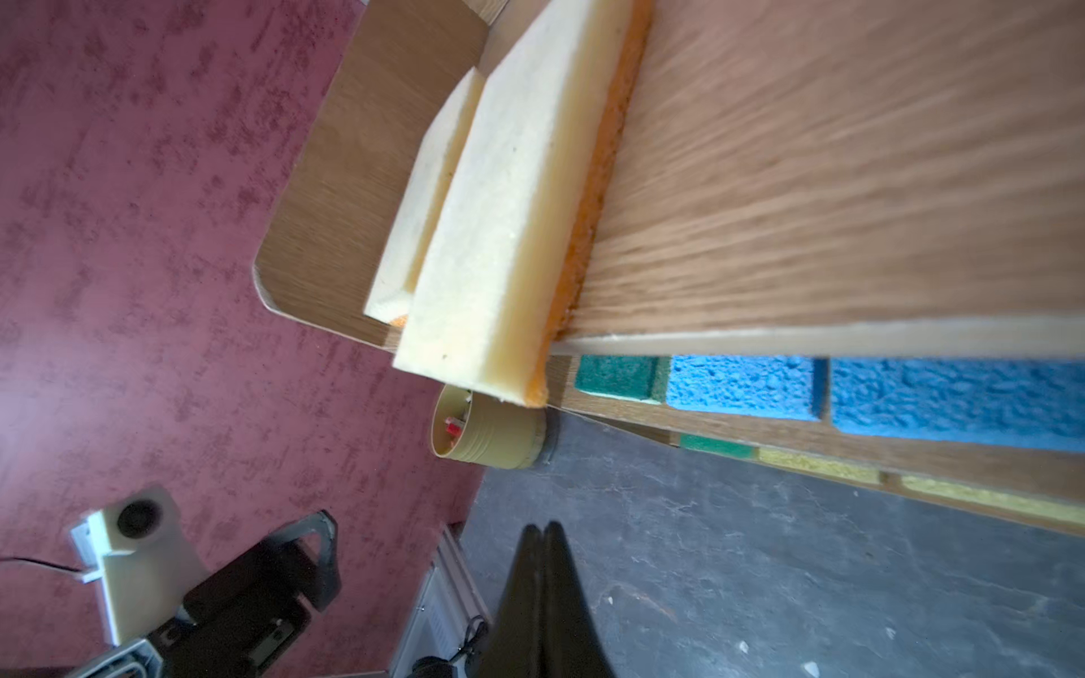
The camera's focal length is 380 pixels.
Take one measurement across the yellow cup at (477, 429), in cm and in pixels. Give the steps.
Real span ≈ 16.9 cm
Opposite edges: (433, 418), (542, 445)
Span in the image = √((542 − 433)² + (445 − 418)²) = 112 px
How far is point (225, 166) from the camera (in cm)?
50.9
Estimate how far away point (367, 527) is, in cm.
67.7
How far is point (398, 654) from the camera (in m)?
0.728
